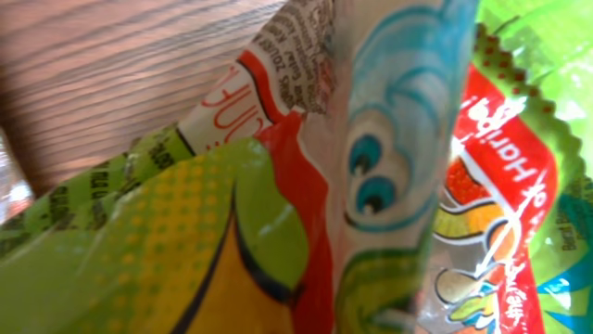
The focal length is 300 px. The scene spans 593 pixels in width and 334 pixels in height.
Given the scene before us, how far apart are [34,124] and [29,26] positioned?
0.06m

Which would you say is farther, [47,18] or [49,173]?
[49,173]

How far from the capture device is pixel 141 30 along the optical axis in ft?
0.67

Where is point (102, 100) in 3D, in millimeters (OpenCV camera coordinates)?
(-138, -48, 210)

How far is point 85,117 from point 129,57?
0.05 metres

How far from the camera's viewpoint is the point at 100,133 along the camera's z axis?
216 millimetres

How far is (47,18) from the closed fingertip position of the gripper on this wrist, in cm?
22.7

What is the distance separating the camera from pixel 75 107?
208 millimetres

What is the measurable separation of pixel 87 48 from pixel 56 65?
0.078ft

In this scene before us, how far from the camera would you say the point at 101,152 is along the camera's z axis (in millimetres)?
220

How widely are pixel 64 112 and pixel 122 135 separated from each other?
0.129ft

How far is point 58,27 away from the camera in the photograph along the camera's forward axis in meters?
0.19

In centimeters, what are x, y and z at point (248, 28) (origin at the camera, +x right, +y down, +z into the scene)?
(-3.5, -10.0, 21.5)

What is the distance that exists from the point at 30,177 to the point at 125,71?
105mm

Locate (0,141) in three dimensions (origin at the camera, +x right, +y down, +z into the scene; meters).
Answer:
(-0.179, -0.016, 0.179)

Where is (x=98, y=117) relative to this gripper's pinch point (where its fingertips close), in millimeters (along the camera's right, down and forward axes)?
(-141, -70, 118)

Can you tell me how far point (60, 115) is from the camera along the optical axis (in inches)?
8.19

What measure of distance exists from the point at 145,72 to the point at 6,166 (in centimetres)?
9.9

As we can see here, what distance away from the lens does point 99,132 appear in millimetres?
216

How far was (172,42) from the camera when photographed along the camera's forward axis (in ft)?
0.68

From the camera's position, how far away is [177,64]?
0.698ft
